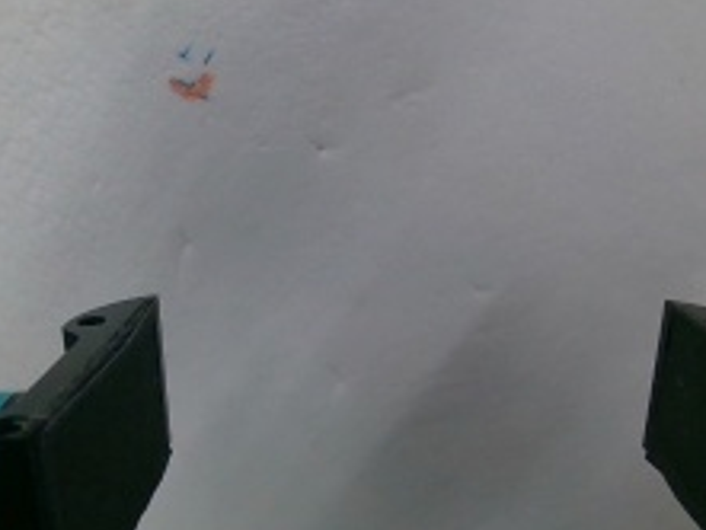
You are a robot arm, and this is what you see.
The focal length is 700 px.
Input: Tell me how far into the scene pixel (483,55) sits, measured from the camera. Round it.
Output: I'd say 14 centimetres.
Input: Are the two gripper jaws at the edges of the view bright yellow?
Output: No, they are black.
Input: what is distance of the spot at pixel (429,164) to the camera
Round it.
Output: The spot at pixel (429,164) sits about 14 centimetres away.
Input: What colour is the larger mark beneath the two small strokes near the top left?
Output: Mostly orange-red.
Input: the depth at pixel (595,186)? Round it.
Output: Its depth is about 14 centimetres.
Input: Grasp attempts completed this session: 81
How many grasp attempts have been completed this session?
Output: A total of 81 grasp attempts have been completed this session.
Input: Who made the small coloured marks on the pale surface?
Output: The photo does not show who made the marks, so I cannot tell.
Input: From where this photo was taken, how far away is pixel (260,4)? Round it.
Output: It's roughly 14 centimetres from the lens.
